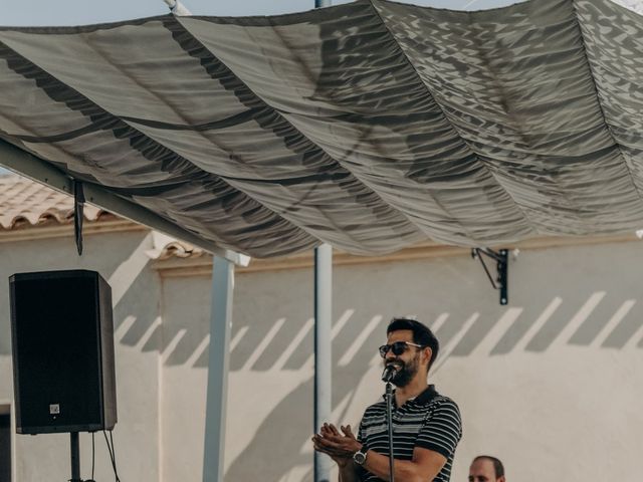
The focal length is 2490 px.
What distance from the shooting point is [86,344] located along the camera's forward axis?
10305 mm

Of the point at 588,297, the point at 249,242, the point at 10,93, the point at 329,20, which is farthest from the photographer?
the point at 588,297

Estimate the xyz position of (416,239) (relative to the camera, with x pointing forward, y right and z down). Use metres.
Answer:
(12.35, 0.47, -0.01)

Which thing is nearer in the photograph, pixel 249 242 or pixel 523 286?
pixel 249 242

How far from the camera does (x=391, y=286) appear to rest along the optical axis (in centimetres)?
1986

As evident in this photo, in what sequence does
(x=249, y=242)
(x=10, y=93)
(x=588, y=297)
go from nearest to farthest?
(x=10, y=93) < (x=249, y=242) < (x=588, y=297)

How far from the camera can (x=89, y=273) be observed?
1040 centimetres

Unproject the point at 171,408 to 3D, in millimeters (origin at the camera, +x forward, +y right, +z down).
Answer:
(20984, -1267, 1411)

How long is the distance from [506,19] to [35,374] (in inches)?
163

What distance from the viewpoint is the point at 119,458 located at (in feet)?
69.1

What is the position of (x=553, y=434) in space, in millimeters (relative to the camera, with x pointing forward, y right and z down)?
(18516, 1723, 1439)

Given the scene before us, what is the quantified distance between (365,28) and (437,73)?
0.60 metres

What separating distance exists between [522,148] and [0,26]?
2429mm

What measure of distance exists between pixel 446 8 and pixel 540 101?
1.32m

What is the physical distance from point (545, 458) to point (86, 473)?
4.64 m

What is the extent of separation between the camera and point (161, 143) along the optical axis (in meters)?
9.22

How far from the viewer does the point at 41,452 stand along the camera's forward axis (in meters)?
21.4

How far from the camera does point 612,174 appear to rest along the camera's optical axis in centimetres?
943

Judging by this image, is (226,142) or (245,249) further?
(245,249)

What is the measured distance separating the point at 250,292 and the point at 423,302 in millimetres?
1842

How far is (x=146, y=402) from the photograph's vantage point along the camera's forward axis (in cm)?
2102

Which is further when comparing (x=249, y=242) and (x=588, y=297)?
(x=588, y=297)

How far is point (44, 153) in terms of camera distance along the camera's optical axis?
9.37 m
